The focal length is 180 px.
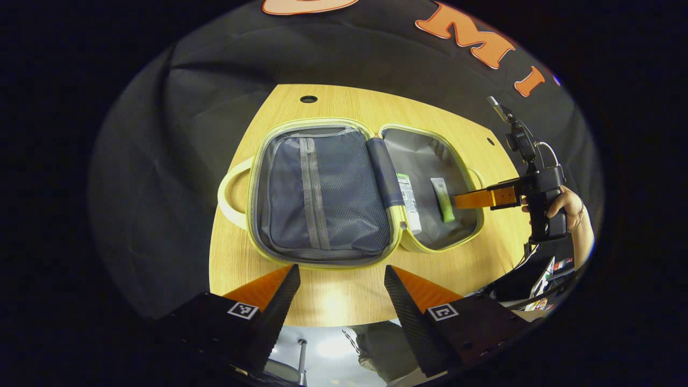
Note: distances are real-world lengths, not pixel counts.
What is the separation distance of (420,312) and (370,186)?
25.4 cm

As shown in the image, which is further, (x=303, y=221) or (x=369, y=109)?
(x=369, y=109)

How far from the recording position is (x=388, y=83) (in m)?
0.512

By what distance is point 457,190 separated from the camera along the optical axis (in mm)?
364

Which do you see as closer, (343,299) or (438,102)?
(343,299)

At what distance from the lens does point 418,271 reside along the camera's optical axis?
29.4 centimetres

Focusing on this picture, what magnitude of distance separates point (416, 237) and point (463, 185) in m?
0.200

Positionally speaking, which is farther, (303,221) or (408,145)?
(408,145)

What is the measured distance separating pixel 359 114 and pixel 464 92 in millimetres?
511

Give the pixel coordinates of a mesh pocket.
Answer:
(322, 188)

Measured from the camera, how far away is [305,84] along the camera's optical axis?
0.529m

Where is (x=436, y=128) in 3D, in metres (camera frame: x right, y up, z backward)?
(0.352, 0.293, -0.534)

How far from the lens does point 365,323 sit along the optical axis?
23.2cm

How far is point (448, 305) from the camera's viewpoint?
0.061 metres

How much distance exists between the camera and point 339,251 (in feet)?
0.812

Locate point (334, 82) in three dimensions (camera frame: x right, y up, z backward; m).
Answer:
(-0.032, 0.494, -0.521)

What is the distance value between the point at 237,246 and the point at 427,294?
0.986 feet

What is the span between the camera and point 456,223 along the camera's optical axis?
335 mm
